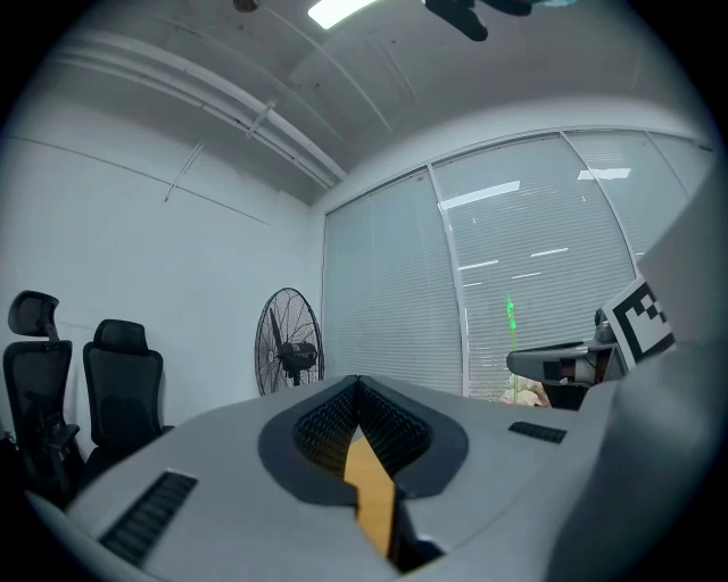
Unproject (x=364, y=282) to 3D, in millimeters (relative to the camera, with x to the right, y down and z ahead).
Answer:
(13, -63, 1357)

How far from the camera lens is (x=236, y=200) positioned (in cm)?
128.2

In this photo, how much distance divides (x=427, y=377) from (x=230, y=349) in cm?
141.1

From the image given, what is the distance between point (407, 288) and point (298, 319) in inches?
28.68

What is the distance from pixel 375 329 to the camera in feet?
4.000

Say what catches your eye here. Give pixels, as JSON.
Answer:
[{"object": "table", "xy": [370, 488]}]

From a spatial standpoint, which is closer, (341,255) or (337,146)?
(341,255)

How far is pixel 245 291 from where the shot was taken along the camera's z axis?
127.3 centimetres

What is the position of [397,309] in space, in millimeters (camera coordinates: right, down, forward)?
(236, 132, 1153)

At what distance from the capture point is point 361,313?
132.1cm

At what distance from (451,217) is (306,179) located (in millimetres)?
2042

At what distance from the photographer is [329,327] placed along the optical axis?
1.482 meters

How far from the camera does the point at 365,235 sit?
1449mm

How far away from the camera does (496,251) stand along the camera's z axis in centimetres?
84.9

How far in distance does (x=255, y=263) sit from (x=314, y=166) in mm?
1204

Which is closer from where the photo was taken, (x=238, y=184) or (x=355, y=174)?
(x=238, y=184)

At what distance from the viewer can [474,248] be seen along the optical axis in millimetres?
929

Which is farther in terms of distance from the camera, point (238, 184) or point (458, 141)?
point (238, 184)
